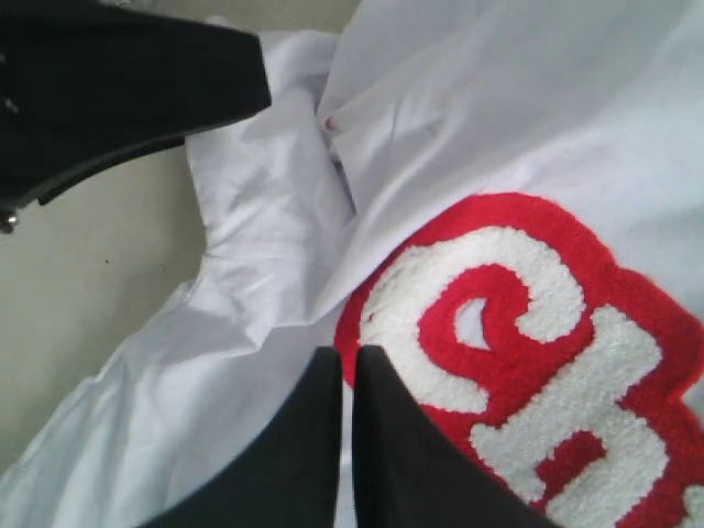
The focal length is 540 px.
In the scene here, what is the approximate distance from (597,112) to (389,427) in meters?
0.12

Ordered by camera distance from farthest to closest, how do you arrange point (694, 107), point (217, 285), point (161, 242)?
point (161, 242) → point (217, 285) → point (694, 107)

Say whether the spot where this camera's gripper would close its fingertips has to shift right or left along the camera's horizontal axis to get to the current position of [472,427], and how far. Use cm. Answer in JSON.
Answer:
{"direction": "right", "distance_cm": 4.0}

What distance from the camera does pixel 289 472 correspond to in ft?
0.23

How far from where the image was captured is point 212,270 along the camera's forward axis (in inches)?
7.82

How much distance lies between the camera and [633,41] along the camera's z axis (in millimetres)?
154

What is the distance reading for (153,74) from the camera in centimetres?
11.8

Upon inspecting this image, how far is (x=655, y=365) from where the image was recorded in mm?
158

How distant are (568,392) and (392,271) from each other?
64 millimetres

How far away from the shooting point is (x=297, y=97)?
0.19m

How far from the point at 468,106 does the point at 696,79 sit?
2.40 inches

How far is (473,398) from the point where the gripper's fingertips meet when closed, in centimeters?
7.0

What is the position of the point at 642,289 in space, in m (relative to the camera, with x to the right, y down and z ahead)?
(0.086, 0.014, 0.161)

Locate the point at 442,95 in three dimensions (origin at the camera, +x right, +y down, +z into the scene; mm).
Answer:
(29, -46, 170)

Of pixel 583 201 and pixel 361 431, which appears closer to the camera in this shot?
pixel 361 431

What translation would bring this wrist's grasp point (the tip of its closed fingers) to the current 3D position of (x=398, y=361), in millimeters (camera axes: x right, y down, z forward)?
(16, 7, 55)

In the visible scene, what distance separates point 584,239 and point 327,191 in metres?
0.08

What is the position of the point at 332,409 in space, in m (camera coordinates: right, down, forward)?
(-0.003, 0.028, 0.089)

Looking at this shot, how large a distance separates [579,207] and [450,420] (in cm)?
7.9

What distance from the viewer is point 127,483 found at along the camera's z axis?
0.23m

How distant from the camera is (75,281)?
0.27 meters

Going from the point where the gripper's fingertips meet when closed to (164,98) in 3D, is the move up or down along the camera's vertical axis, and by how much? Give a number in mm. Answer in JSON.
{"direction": "up", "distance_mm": 63}

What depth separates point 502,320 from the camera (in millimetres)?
171

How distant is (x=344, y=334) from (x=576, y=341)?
72 millimetres

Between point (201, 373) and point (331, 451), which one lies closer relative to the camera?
point (331, 451)

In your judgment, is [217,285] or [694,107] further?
[217,285]

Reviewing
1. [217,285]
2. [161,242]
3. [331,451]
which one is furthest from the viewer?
[161,242]
